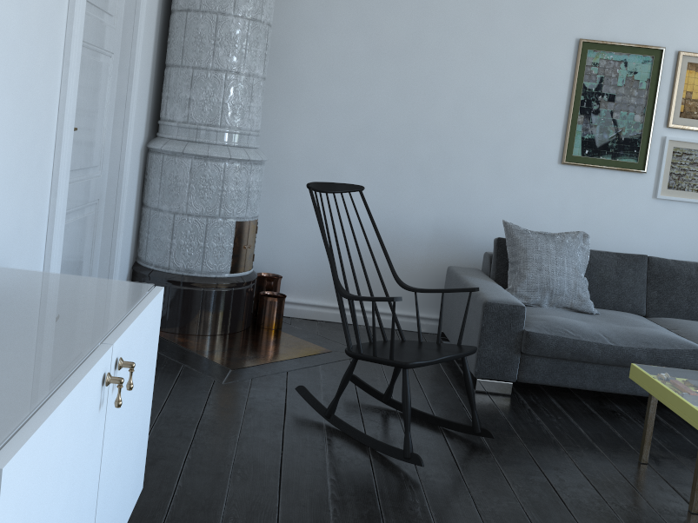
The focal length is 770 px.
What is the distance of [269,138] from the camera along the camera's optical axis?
16.0 feet

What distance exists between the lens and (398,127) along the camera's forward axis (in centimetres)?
493

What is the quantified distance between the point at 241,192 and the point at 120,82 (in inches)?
37.8

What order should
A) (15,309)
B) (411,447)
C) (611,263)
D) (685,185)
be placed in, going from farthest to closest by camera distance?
1. (15,309)
2. (685,185)
3. (611,263)
4. (411,447)

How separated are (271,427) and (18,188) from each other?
142cm

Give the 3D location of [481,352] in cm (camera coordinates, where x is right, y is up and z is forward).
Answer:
(68, -46, 400)

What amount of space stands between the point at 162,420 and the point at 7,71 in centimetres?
154

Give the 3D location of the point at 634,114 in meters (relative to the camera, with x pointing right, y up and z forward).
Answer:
(1.86, 0.96, 5.00)

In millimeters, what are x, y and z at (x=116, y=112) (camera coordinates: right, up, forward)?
(-1176, 750, 3770)

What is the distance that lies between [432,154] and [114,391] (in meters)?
3.57

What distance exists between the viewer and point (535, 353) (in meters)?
4.00

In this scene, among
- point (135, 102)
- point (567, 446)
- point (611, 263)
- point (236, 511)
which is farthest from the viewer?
point (611, 263)

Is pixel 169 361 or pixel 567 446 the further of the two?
pixel 169 361

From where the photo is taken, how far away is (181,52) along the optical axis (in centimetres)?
422

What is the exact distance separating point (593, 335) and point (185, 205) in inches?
90.3

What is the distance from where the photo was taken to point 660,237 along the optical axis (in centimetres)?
515

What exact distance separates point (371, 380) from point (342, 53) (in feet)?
6.92

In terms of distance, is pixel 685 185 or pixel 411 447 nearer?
pixel 411 447

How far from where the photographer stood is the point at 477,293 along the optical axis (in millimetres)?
4160

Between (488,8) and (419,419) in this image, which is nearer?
(419,419)

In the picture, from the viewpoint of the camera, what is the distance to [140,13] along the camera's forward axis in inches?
145

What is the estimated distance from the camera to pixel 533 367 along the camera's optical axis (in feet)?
13.2

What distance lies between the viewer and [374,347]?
313 cm
